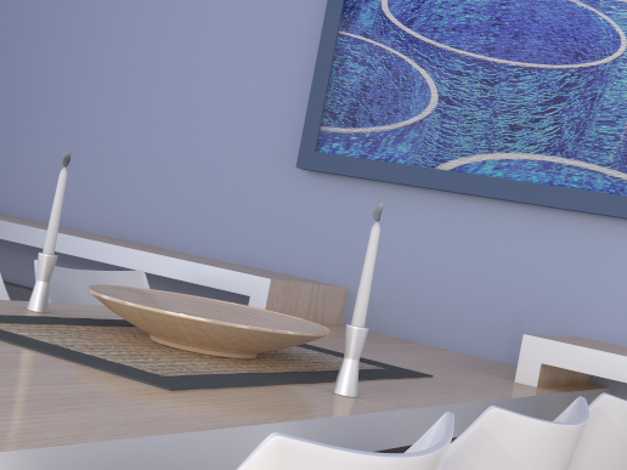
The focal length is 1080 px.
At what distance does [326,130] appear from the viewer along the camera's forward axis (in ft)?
11.5

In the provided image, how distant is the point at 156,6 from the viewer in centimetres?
399

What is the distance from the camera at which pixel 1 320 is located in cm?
202

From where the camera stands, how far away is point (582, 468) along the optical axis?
2.08m

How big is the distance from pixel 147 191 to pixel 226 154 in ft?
1.19

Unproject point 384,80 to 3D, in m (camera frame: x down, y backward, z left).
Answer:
(-0.49, -3.40, -0.22)

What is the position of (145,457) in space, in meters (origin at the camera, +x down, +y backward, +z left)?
(0.26, -1.26, 0.20)

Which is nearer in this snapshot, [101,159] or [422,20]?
[422,20]

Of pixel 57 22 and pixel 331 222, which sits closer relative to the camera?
pixel 331 222

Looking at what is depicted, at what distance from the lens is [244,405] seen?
5.27 feet

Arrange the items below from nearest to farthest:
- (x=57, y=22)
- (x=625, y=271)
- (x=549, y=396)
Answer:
(x=549, y=396), (x=625, y=271), (x=57, y=22)

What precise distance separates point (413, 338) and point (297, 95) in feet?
3.03

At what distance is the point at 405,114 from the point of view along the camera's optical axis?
335cm

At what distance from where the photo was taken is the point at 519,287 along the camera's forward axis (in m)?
3.19

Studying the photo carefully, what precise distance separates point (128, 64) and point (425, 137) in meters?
1.31

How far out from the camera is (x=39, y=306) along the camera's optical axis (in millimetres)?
2277

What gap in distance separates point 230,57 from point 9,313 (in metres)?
1.84

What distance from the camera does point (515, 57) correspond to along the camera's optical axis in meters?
3.19

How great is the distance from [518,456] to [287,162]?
7.08ft

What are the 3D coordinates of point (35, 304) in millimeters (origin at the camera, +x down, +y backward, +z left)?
(146, -2277, 585)

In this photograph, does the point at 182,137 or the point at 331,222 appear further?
the point at 182,137

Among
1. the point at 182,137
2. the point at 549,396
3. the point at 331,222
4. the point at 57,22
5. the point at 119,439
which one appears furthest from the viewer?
the point at 57,22

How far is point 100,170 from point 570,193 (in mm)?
1829
